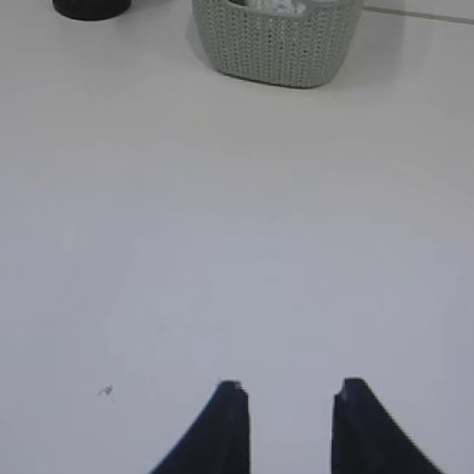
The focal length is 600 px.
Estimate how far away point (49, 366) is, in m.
0.367
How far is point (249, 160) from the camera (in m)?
0.500
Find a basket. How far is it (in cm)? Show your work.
Location: (278, 41)
Endpoints: (202, 44), (349, 44)
Apparent size = 349 − 202 = 147 px
Real size ≈ 13.5 cm
Depth = focal length × real size ÷ apparent size = 600 × 13.5 ÷ 147 = 55.1 cm
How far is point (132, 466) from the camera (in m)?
0.333
